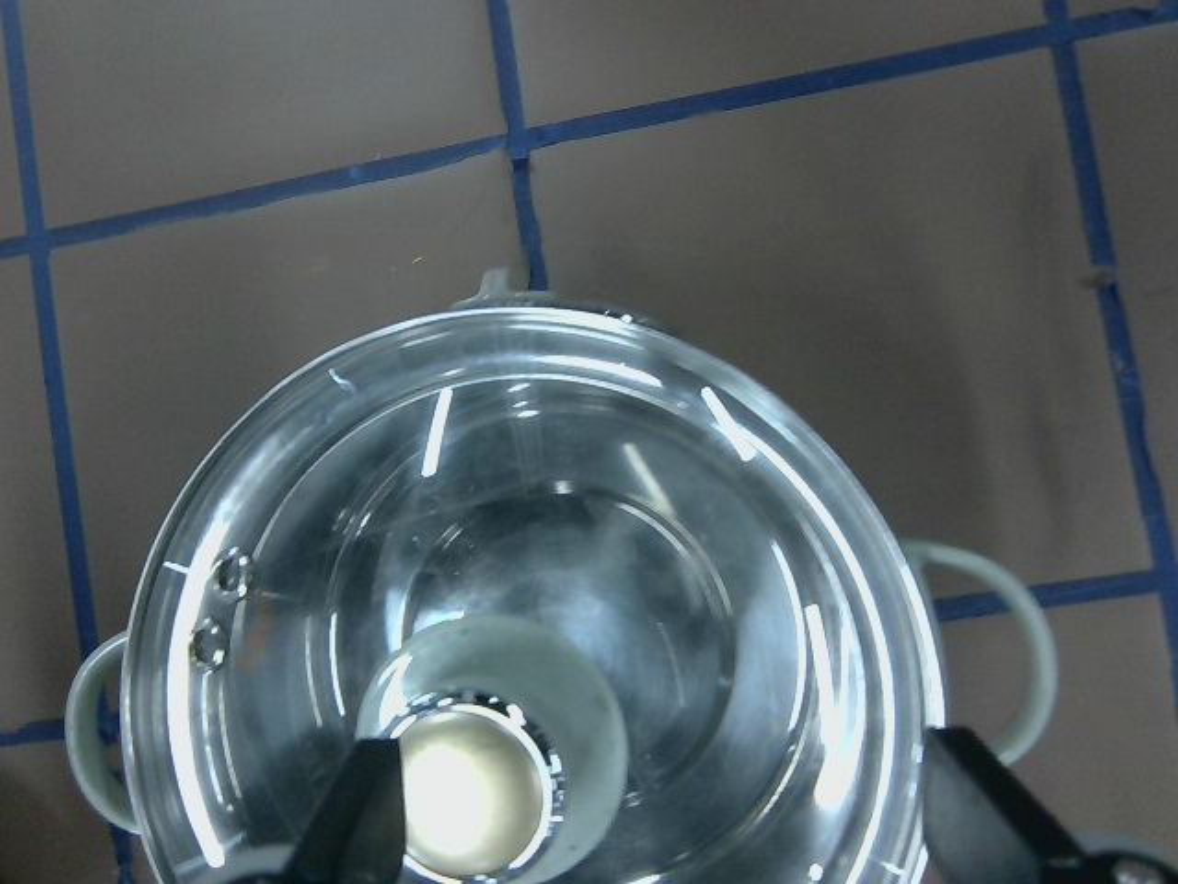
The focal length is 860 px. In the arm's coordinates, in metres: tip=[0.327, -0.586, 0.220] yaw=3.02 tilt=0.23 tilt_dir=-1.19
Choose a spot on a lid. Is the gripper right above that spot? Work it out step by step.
Lid: pixel (562, 470)
Where the gripper would land: (677, 631)
Offset right in the image ≈ -0.041 m
Offset up in the image ≈ 0.063 m
Image right, in the arm's axes = (cos(yaw), sin(yaw)) = (cos(3.02), sin(3.02)) = (-0.993, 0.121)
Image up, in the arm's axes = (-sin(yaw), cos(yaw)) = (-0.121, -0.993)
Move = offset right · image right + offset up · image up = -0.041 · (-0.993, 0.121) + 0.063 · (-0.121, -0.993) = (0.033, -0.068) m
Target = tip + move = (0.327, -0.586) + (0.033, -0.068) = (0.360, -0.654) m
Length of the move = √(0.033² + (-0.068)²) = 0.076 m
Lined up (within 0.02 m)? 0.076 ≥ 0.02, so no
